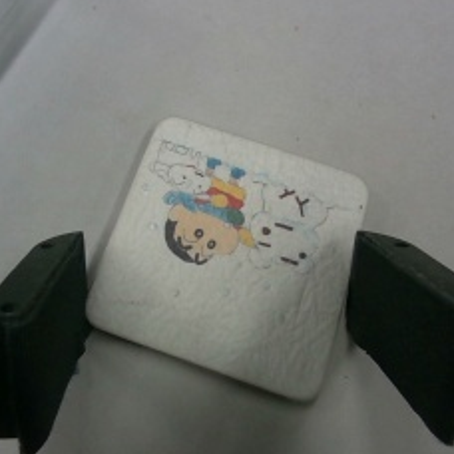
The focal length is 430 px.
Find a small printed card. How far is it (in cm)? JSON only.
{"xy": [220, 285], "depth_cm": 10.9}
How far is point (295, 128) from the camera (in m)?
0.121
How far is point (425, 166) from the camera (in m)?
0.119
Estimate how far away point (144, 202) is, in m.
0.114
